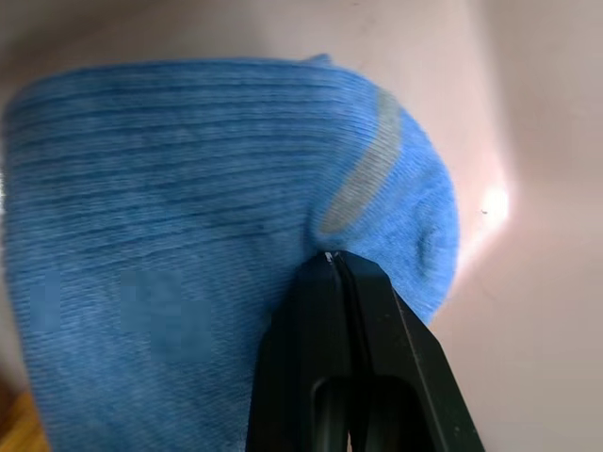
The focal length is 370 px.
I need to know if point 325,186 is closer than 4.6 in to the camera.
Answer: yes
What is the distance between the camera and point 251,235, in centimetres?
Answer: 8.2 cm
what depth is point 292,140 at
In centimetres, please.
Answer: 8.0 cm
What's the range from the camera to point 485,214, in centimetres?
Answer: 19.0 cm
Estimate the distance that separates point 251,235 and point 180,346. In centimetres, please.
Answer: 2.8 cm
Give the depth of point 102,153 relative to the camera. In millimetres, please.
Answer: 65 mm
